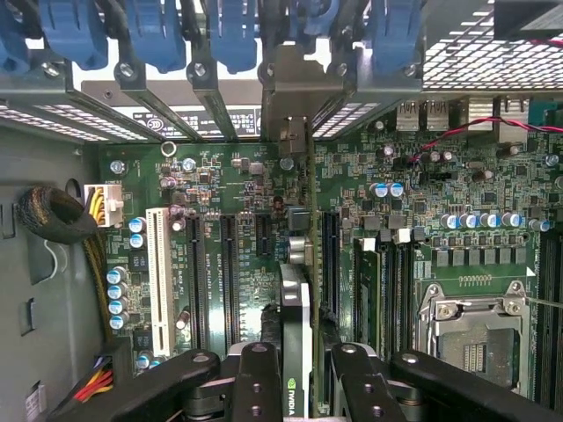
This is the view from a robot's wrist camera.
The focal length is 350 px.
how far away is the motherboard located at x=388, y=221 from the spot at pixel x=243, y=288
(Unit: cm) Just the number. 10
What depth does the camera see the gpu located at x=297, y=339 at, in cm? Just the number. 13
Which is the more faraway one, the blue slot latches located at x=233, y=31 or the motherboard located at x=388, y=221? motherboard
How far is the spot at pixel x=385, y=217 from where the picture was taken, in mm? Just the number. 215
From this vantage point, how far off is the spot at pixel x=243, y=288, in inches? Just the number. 8
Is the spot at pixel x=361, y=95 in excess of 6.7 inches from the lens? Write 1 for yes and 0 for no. 0
